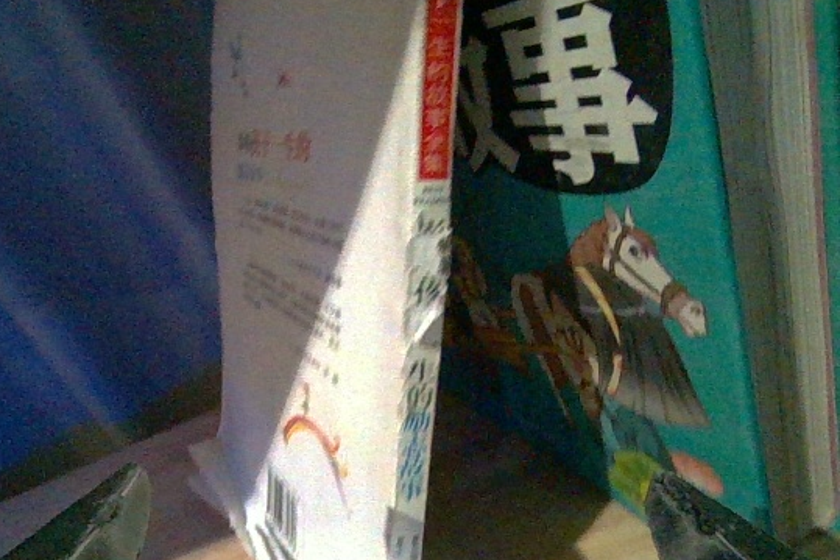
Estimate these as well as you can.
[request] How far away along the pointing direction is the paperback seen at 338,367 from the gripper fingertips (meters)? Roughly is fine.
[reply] About 0.06 m.
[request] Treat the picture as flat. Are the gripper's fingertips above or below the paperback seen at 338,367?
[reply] Below.
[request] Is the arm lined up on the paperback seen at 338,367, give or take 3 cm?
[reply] Yes
